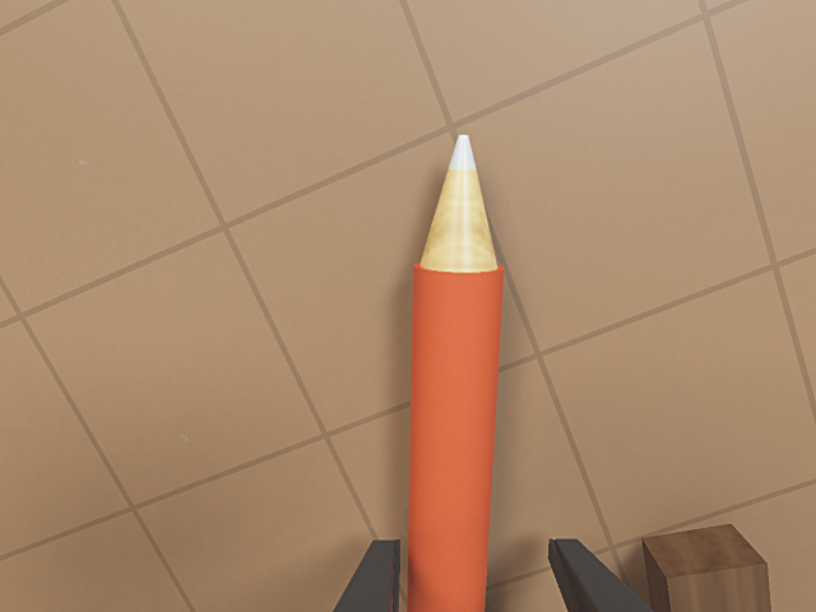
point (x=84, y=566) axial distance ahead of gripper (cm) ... 1.1
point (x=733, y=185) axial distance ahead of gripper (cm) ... 0.7
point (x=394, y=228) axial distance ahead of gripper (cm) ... 0.8
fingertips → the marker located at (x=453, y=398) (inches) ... 1.4
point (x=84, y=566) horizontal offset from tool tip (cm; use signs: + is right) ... -8.4
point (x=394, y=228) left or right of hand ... left
